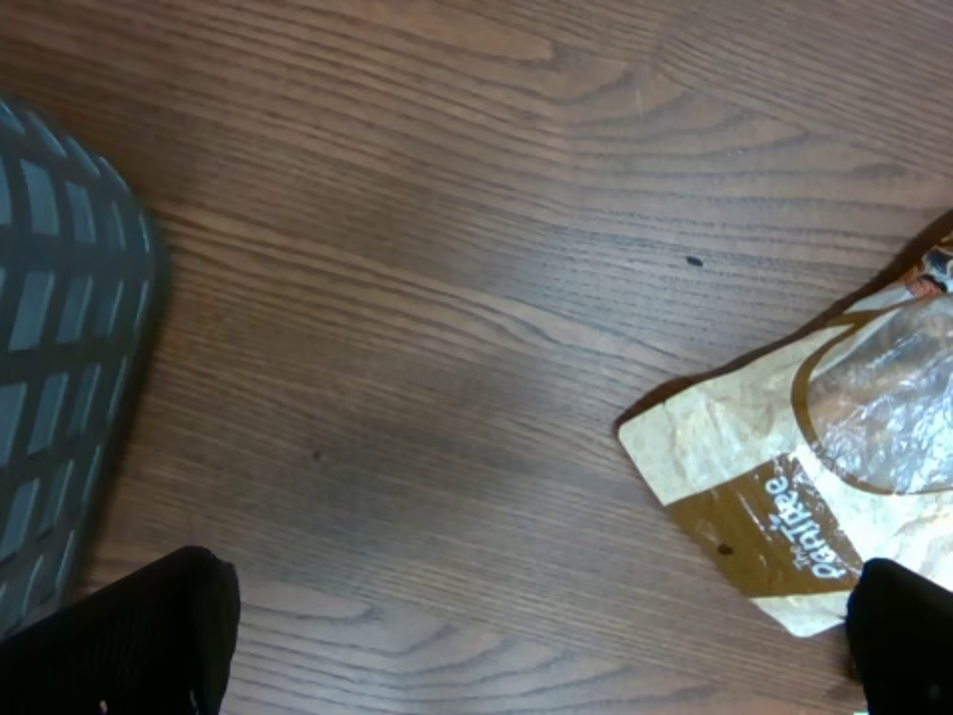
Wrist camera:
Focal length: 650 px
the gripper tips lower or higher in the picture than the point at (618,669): Higher
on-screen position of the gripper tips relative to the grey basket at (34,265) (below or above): Below
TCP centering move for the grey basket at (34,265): Left by 146mm; up by 15mm
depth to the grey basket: 185mm
